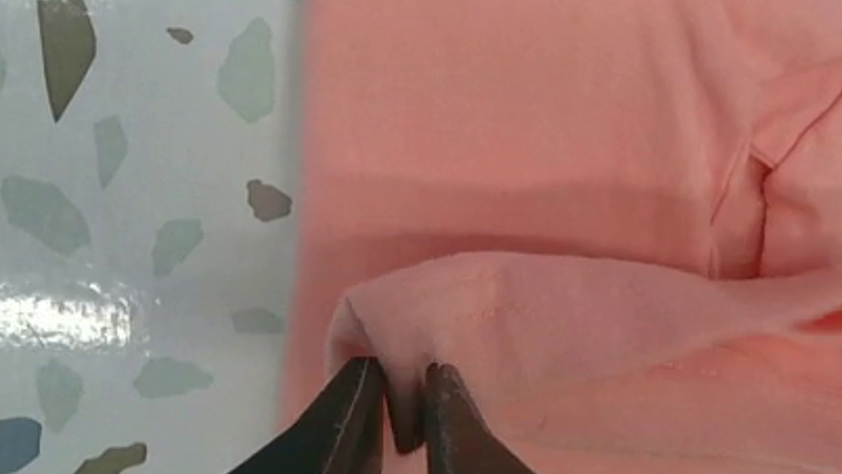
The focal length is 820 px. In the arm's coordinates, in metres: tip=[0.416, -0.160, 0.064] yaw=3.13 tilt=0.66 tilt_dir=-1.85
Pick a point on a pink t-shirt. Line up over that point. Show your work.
Pink t-shirt: pixel (706, 45)
Spot straight below the gripper: (399, 370)
Gap right in the picture: about 0.077 m
Gap up in the picture: about 0.060 m
Picture right, in the arm's axes = (cos(yaw), sin(yaw)) = (cos(3.13), sin(3.13)) = (-1.000, 0.012)
Picture up, in the arm's axes = (-sin(yaw), cos(yaw)) = (-0.012, -1.000)
Move = gap right * picture right + gap up * picture up = 0.077 * (-1.000, 0.012) + 0.060 * (-0.012, -1.000) = (-0.078, -0.059) m
New position = tip + move = (0.416, -0.160) + (-0.078, -0.059) = (0.338, -0.219) m
Distance to move = sqrt((-0.078)^2 + (-0.059)^2) = 0.098 m
Lined up before moving (within 0.02 m)? 0.098 >= 0.02, so no
